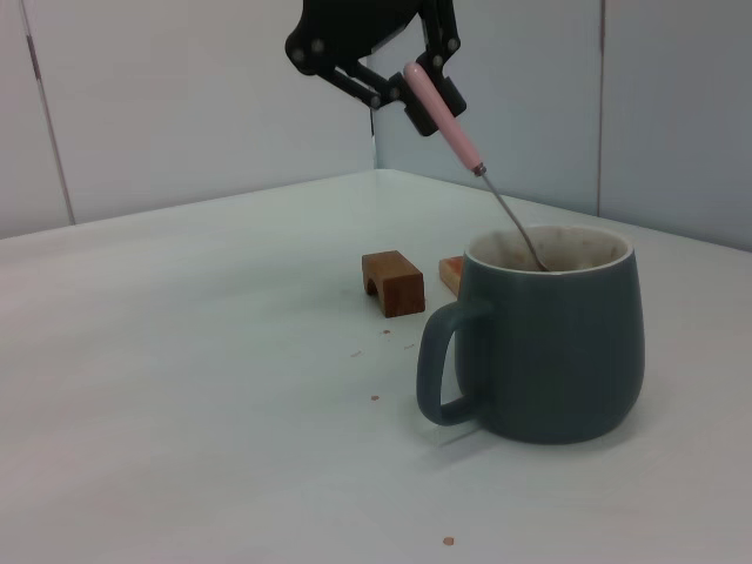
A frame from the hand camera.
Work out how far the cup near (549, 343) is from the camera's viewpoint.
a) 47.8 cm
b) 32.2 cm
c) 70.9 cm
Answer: b)
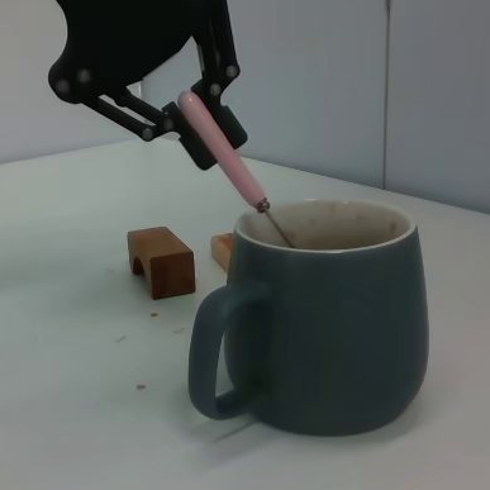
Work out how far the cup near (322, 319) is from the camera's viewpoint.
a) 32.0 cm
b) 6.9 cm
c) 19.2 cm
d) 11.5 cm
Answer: a)
